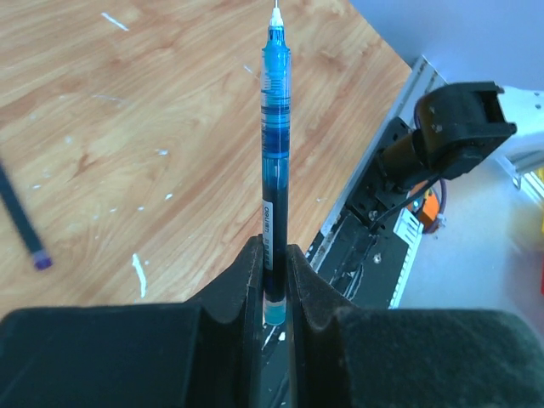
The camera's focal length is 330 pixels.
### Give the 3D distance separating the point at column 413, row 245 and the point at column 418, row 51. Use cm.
Taking depth into account, the point at column 413, row 245 and the point at column 418, row 51 are 40.3 cm apart.

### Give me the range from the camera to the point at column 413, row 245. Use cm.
The picture puts the point at column 413, row 245 at a depth of 42.6 cm.

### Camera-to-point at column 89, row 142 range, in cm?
The camera is separated from the point at column 89, row 142 by 27.4 cm.

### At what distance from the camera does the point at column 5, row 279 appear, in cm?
In camera coordinates, the point at column 5, row 279 has a depth of 21.8 cm.

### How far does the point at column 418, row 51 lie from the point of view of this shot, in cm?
From the viewpoint of this photo, the point at column 418, row 51 is 61.8 cm away.

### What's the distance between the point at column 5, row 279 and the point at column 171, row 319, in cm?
Straight-line distance, the point at column 5, row 279 to the point at column 171, row 319: 24.9 cm.

